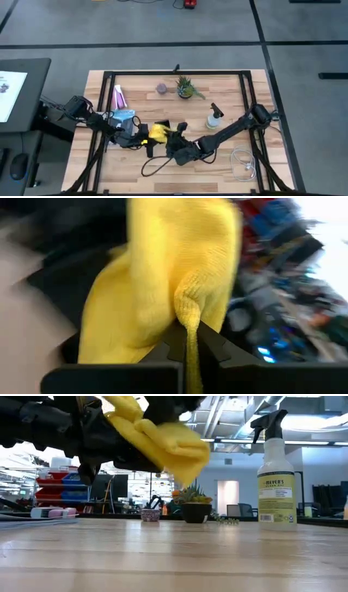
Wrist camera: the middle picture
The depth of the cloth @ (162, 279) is 9cm.
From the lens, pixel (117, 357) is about 10cm away.
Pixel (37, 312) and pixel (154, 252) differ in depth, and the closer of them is pixel (154, 252).
